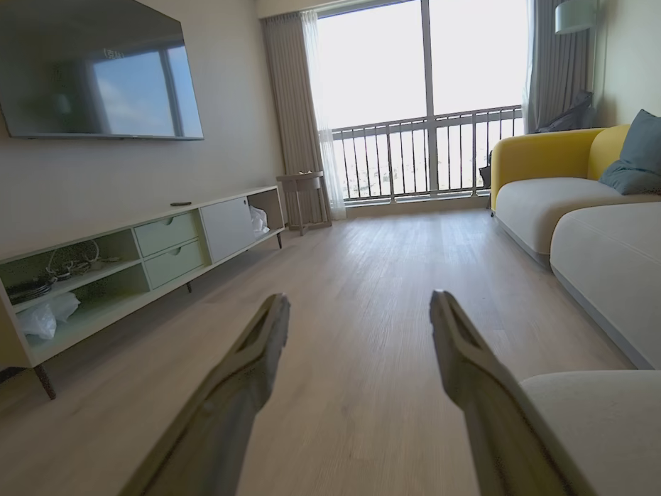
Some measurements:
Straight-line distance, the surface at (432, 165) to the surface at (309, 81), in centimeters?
Straight line: 148.7cm.
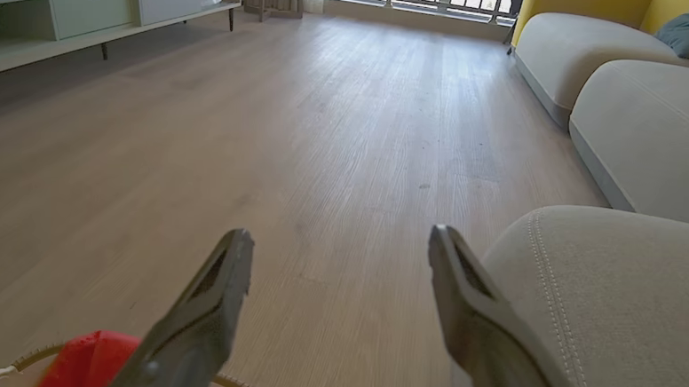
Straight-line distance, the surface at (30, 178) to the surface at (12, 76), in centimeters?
Straight line: 82.0cm.
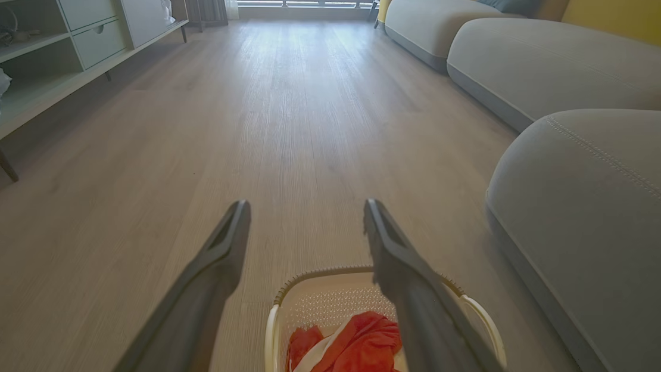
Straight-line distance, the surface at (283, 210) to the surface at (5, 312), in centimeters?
Straight line: 63.6cm.
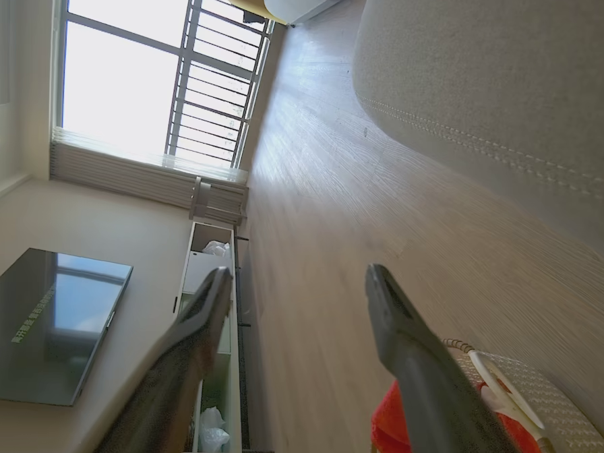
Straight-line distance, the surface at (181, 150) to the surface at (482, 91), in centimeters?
Straight line: 389.3cm.
